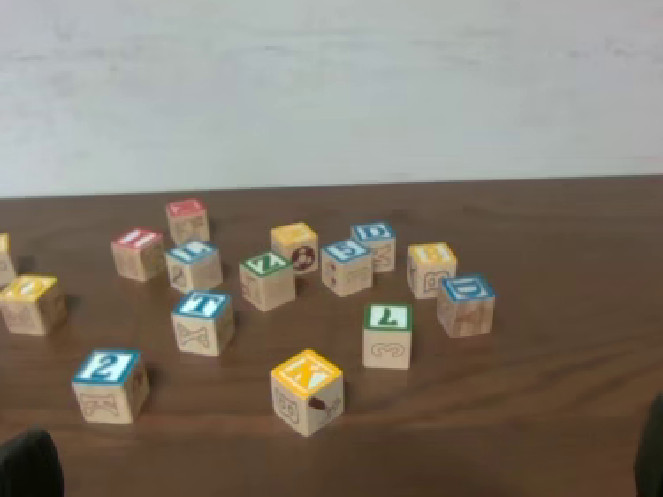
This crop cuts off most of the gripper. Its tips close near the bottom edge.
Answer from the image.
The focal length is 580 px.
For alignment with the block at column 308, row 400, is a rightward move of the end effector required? No
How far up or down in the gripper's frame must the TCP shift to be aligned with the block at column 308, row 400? Down 11.5 cm
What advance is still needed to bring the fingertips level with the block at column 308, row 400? 17.5 cm
